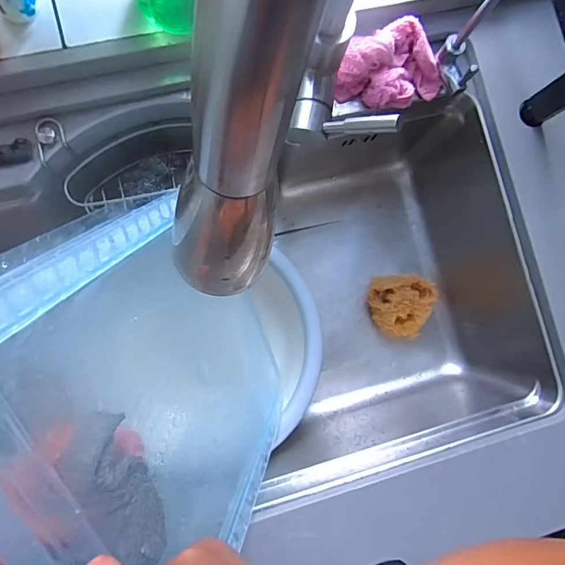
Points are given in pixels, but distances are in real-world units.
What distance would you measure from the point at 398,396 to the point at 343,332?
0.127 metres

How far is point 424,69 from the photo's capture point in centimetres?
47.5

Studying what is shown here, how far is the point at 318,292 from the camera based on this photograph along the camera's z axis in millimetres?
669

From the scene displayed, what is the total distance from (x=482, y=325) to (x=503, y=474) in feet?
0.711

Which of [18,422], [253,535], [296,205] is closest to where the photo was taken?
[18,422]

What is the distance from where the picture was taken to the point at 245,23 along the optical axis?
3.65 inches

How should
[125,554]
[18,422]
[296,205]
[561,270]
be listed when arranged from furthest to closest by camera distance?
[296,205] → [561,270] → [125,554] → [18,422]

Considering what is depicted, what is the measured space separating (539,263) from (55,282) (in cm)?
48.3

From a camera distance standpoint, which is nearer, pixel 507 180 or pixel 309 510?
pixel 309 510

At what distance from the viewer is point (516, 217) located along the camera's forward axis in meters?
0.489

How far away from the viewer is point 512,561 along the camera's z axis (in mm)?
245

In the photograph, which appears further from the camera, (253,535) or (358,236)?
(358,236)

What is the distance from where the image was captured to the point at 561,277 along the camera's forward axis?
47.5 cm

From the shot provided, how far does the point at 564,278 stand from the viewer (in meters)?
0.476

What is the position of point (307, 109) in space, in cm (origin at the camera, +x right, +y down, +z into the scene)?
(2.4, -16.3, 39.4)

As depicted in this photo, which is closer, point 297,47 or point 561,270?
point 297,47

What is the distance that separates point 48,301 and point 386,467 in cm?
38.3

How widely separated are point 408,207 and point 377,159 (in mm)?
92

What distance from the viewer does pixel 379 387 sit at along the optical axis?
25.75 inches

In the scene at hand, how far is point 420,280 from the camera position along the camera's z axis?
0.633 metres

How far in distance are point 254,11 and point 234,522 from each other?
0.408 m

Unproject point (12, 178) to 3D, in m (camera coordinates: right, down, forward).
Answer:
(-0.284, -0.109, 0.441)

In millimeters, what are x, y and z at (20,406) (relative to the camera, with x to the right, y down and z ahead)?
(-135, 64, 216)
